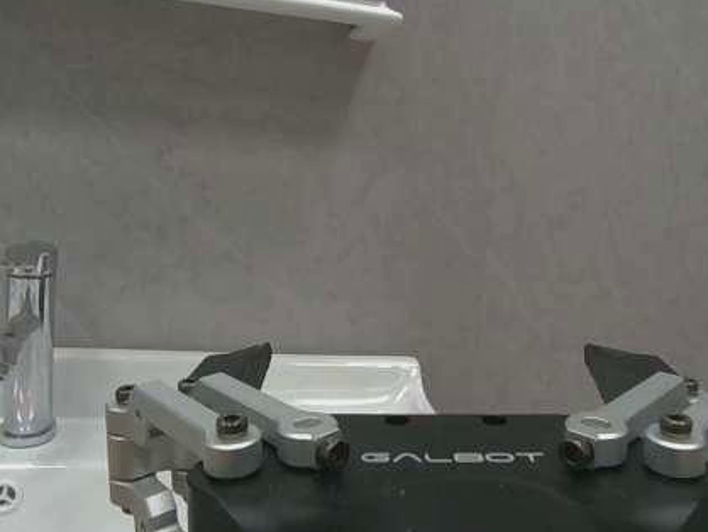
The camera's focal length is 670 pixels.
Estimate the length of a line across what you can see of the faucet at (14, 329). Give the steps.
Actual span ≈ 19.6 cm
Edges: (13, 446), (15, 244)
Span in the image = sqrt((15 - 13)^2 + (446 - 244)^2) = 202 px
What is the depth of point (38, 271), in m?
0.608
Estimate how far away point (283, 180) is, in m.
0.751
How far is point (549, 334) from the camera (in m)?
0.856
